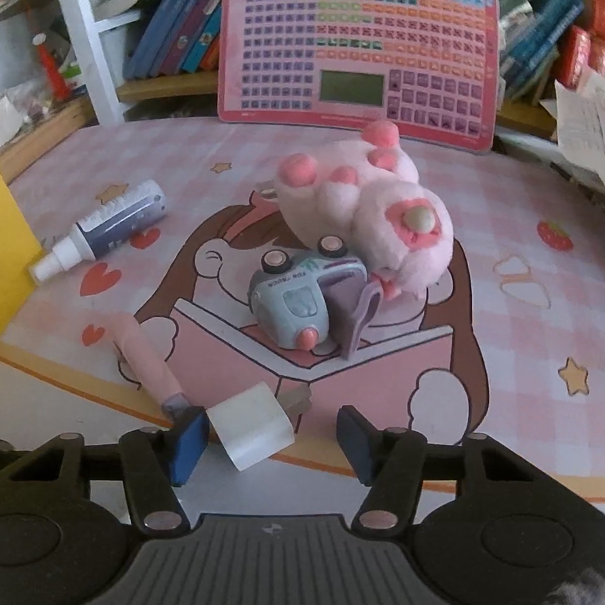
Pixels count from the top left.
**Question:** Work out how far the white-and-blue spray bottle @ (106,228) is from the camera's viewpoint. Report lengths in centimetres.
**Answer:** 24.4cm

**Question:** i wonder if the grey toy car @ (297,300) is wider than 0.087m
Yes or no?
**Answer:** no

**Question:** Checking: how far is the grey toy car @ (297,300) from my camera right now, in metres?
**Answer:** 0.167m

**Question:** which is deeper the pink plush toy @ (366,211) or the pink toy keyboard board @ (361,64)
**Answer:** the pink toy keyboard board

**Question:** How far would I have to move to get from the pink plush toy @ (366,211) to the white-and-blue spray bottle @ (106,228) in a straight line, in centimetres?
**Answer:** 18.3cm

